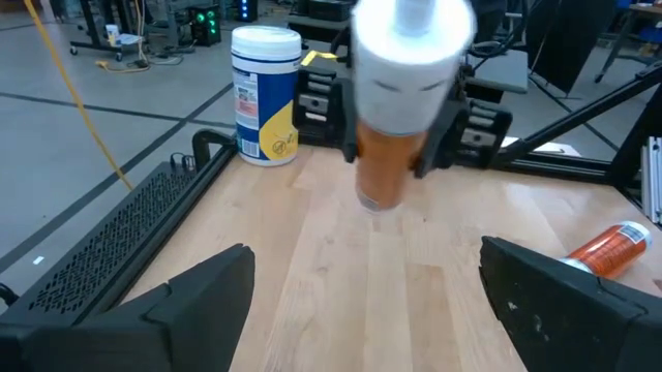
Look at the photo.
What distance separates the point at <471, 151> from the point at <602, 262> in centimeters? -> 25.2
What distance separates the point at <622, 51> from the point at <537, 80> in centimeters? -> 186.9
What distance separates the point at <580, 349> from the point at <24, 151> in centimeters? -> 285.7
Is the point at <537, 80> further away from the camera than the point at <602, 262>? (Y/N) -> Y
From where this photo was taken, how far away is the point at <24, 151> in centimeters? -> 208.9
camera to the point at <622, 51> distance pls
Use centimeters. -> 493.7
From the viewpoint of this shot, is the point at <395, 26> under 6.5 centimeters away? (Y/N) -> N
